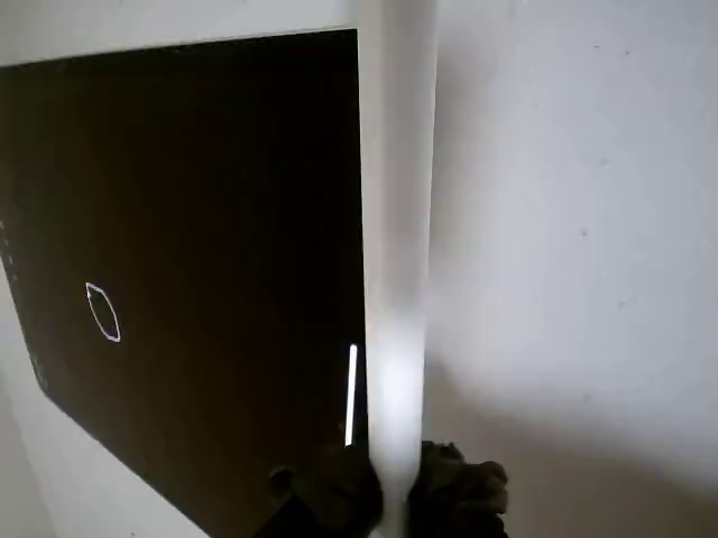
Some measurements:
The surface at [716, 249] sits 8.1 cm from the camera.
